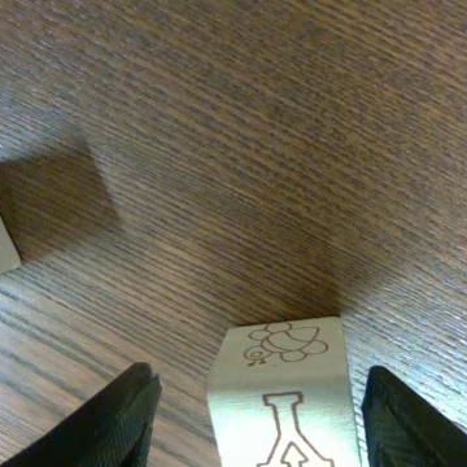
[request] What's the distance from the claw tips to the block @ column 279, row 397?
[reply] 1.1 centimeters.
